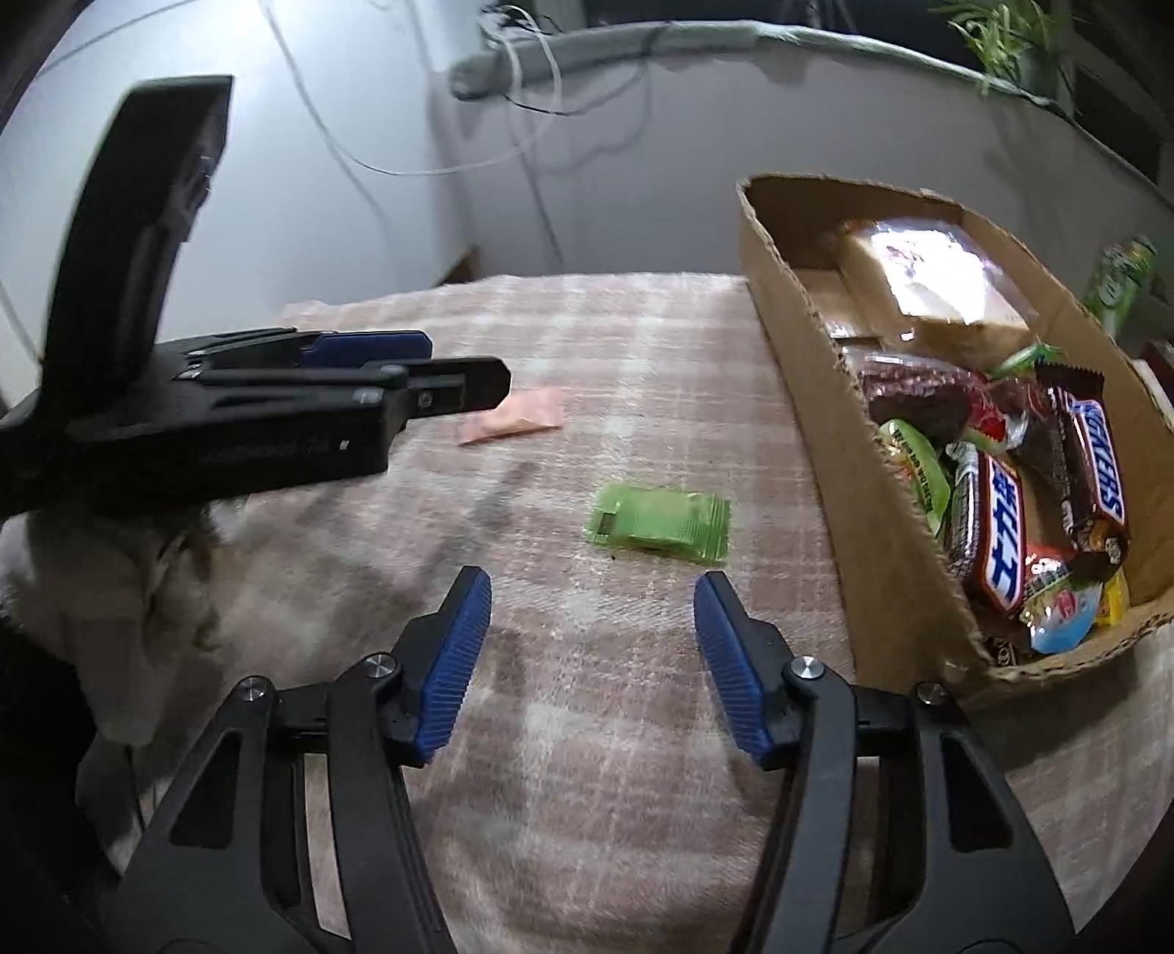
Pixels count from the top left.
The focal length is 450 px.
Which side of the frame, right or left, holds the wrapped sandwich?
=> Right
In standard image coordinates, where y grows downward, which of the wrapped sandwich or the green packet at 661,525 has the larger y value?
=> The green packet
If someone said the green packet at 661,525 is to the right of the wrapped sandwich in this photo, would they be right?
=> No
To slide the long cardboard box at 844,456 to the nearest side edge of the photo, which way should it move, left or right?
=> Right
